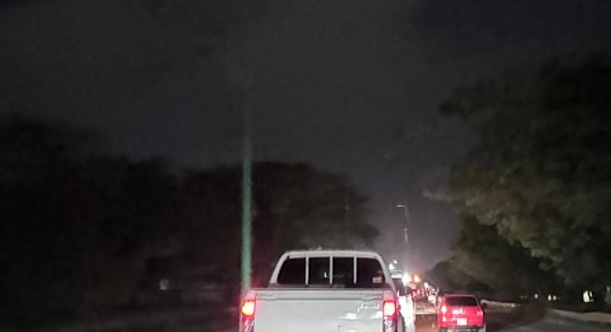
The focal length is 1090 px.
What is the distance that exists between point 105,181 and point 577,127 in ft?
91.1

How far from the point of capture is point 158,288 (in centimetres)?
7707

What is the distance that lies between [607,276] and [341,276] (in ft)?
127

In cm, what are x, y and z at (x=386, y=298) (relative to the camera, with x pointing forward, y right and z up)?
(1563, 116, -190)

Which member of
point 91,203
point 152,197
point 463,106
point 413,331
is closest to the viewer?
point 413,331

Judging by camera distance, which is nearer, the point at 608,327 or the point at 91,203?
the point at 608,327

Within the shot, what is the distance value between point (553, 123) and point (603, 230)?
12010mm

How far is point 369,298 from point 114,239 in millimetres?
48568

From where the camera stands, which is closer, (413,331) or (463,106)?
(413,331)

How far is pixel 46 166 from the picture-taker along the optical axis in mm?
54286

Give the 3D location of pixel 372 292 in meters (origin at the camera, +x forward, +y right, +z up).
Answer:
(15.50, 0.95, -1.80)

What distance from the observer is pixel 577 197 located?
43647 mm

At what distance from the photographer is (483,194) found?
50.7 metres

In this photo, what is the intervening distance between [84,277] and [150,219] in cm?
1425

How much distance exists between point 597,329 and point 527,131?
29.7ft

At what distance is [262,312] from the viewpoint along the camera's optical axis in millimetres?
15534

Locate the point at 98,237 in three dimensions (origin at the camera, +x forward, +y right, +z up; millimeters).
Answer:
(59388, -11071, -3856)

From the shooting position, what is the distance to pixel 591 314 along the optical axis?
171 ft

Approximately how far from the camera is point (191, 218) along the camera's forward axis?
78876 mm

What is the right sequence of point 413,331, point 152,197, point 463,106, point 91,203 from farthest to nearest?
point 152,197
point 91,203
point 463,106
point 413,331

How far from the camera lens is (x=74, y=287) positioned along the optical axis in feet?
180

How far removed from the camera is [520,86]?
4167 centimetres
